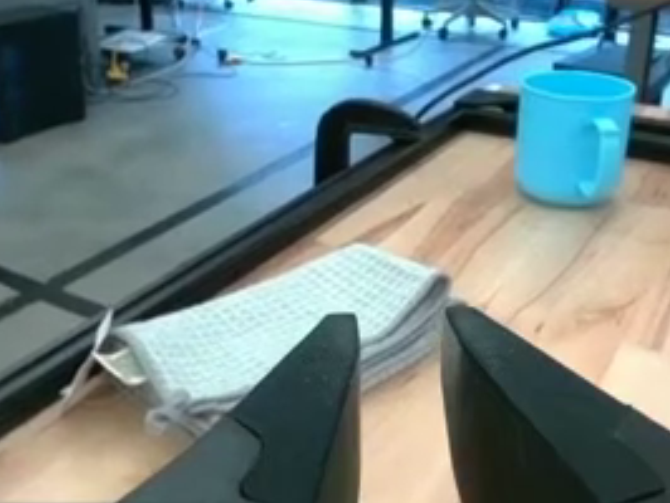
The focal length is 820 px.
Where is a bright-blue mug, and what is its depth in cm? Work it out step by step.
Location: (578, 134)
Endpoints: (514, 130), (629, 145)
Span in pixels = sqrt((629 - 514)**2 + (145 - 130)**2) = 116 px
Physical span ~ 8.5 cm
Distance from the camera = focal length * physical span / span in pixels = 820 * 8.5 / 116 = 60.1 cm
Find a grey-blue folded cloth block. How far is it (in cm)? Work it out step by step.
Location: (260, 335)
Endpoints: (129, 388), (449, 288)
Span in pixels = sqrt((449 - 129)**2 + (388 - 288)**2) = 335 px
Physical span ~ 17.8 cm
Distance from the camera = focal length * physical span / span in pixels = 820 * 17.8 / 335 = 43.6 cm
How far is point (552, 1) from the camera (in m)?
5.088
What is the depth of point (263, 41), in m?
5.121
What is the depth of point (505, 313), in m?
0.486
